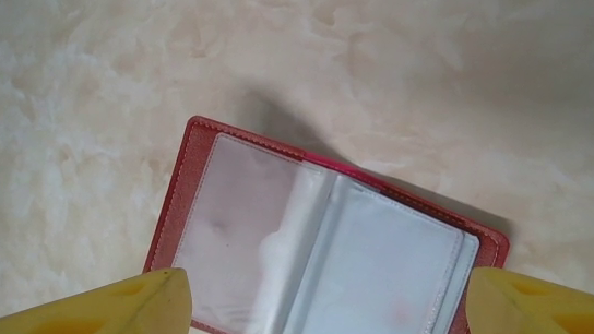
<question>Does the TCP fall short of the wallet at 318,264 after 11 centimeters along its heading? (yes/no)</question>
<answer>no</answer>
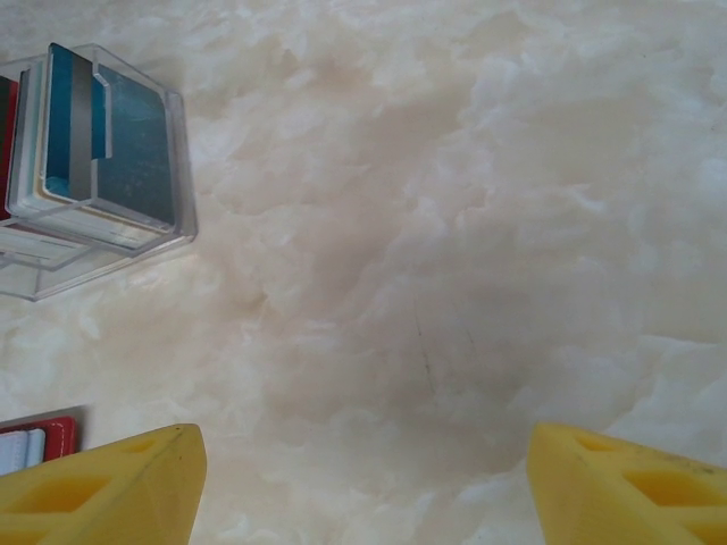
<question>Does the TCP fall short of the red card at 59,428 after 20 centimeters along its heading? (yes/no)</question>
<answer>no</answer>
